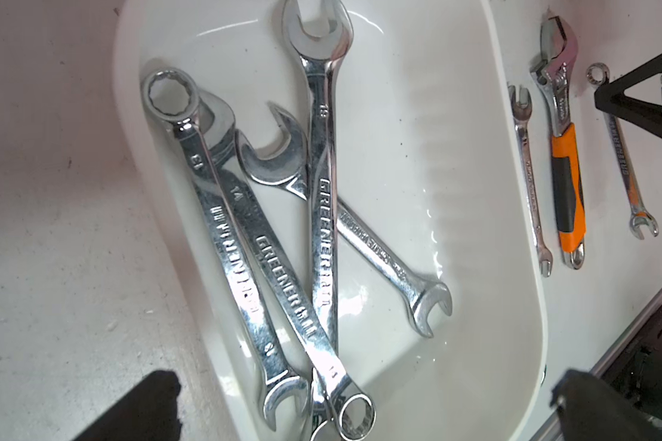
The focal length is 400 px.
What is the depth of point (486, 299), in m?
0.248
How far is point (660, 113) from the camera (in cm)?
31.8
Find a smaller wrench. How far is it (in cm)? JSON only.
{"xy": [285, 385], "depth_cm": 20.2}
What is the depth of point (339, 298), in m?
0.223
